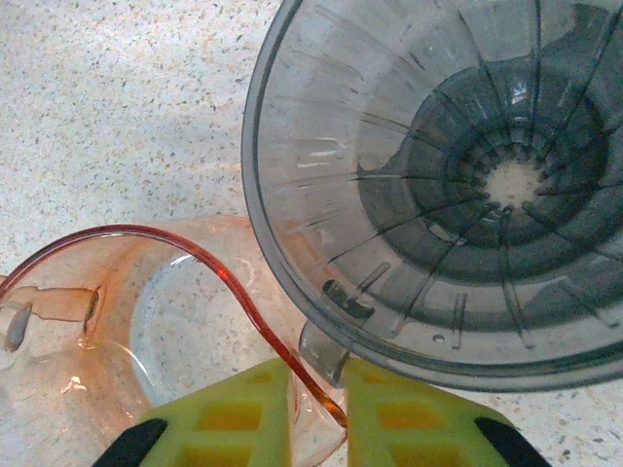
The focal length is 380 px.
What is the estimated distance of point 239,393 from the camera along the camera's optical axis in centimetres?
7.3

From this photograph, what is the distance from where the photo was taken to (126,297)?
0.216 m

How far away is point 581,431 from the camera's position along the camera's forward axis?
0.123 metres

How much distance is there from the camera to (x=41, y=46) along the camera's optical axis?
297mm

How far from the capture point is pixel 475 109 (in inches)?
5.66

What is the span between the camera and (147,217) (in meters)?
0.222

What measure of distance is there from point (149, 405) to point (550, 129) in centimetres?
22.6

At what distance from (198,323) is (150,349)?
0.121 feet

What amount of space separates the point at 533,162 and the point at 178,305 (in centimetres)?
17.8

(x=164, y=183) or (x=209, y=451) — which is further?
(x=164, y=183)

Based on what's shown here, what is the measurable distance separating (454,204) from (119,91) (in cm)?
22.4

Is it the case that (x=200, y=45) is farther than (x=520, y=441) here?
Yes

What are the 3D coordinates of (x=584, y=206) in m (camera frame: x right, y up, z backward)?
(0.092, 0.010, -0.128)

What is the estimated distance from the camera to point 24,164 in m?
0.288

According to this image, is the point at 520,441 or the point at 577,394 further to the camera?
the point at 577,394

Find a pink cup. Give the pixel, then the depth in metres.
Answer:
(118, 341), 0.216 metres

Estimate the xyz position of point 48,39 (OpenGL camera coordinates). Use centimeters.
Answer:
(-20.6, 15.4, -29.4)

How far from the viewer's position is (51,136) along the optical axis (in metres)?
0.276
